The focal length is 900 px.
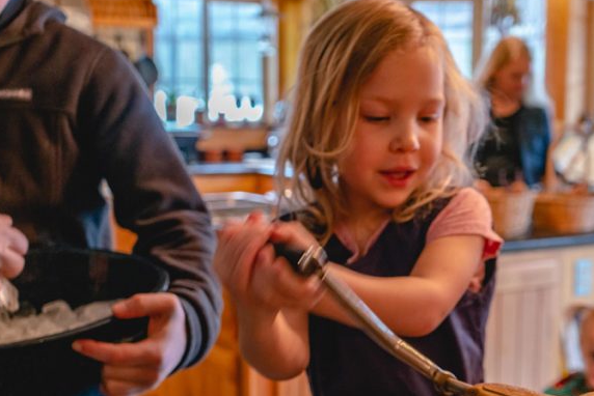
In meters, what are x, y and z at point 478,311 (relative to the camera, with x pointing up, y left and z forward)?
(-0.14, -0.23, 1.13)

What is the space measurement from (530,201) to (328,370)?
2006 millimetres

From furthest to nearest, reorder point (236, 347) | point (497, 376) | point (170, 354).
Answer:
point (497, 376)
point (236, 347)
point (170, 354)

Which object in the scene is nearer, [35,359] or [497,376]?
[35,359]

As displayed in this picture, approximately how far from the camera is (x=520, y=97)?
3.61 metres

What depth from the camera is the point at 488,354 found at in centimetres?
290

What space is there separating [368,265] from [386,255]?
0.09 feet

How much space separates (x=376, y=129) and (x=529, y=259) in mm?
2013

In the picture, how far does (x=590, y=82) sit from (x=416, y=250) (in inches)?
234

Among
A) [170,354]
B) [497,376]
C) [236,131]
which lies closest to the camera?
[170,354]

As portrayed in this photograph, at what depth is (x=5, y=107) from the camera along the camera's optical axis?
1232mm

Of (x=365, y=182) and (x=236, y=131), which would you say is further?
(x=236, y=131)

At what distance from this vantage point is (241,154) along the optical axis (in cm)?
796

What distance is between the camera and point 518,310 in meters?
2.95

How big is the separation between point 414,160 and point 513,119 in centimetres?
261

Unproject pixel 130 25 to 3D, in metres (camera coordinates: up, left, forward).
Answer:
(1.56, 1.50, 8.52)

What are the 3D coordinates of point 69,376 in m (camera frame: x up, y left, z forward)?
(-0.19, 0.24, 0.98)

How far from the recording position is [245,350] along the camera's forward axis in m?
1.03

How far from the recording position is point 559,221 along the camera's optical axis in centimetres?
308

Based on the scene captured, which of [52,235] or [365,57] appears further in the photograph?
[52,235]

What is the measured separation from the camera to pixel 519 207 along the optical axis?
290 cm

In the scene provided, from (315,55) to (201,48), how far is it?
8.25 metres

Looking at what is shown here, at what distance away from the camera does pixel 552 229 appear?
3106 millimetres
